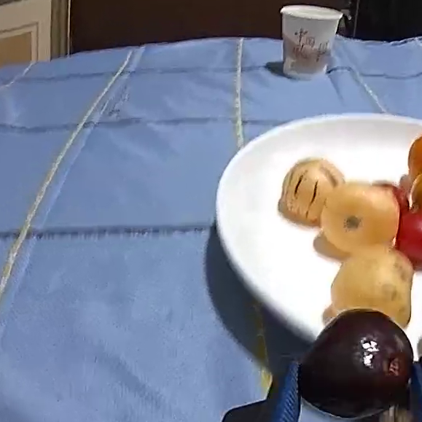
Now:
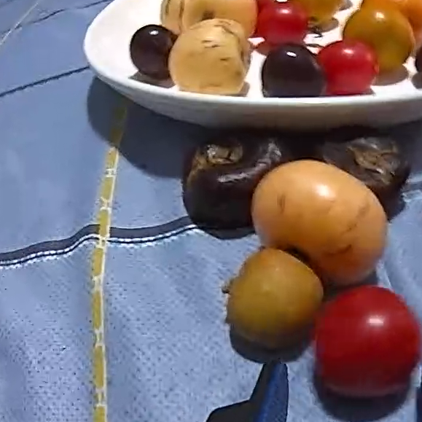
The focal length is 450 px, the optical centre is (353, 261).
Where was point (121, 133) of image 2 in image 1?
[265, 349]
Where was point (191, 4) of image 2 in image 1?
[335, 202]
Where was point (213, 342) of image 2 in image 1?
out of view
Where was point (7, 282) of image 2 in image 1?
out of view
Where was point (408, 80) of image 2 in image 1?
out of view
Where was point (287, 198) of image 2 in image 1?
out of view
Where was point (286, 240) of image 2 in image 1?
out of view
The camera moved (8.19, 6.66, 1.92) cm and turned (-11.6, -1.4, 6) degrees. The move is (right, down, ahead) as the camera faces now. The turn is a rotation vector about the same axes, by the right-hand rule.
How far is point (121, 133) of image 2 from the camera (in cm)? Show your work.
Match in image 1: (265, 349)
Lens distortion: too large to triangulate
Depth by eye ≈ 19.9 cm
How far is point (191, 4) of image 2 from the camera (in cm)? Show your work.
Match in image 1: (335, 202)
Lens distortion: too large to triangulate
Depth by eye ≈ 21.4 cm
